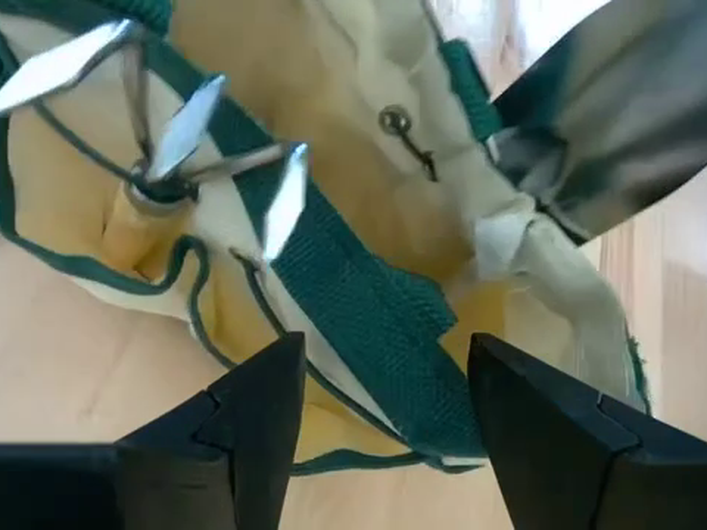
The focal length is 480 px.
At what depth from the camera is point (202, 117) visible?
0.10m

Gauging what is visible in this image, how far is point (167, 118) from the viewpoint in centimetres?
10.9

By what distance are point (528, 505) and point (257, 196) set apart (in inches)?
3.18

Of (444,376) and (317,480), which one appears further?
(317,480)

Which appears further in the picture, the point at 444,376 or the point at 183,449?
the point at 444,376

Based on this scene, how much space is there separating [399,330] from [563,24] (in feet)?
1.27

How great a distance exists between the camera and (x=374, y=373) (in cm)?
10.5

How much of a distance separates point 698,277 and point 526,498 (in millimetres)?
322

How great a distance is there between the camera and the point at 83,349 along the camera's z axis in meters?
0.21

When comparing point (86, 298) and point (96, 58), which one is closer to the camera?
point (96, 58)

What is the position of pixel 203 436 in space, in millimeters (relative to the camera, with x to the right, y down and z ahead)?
(-19, 22, 59)

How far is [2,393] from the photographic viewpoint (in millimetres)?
193

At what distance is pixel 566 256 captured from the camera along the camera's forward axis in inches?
4.60

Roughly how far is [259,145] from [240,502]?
74 mm

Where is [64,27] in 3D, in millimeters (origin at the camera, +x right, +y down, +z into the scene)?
(-66, -55, 107)

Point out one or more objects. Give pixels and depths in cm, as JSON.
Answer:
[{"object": "silver fork", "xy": [183, 140], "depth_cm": 10.4}]

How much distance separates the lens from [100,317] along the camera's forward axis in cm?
21.5

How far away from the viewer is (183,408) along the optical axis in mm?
67
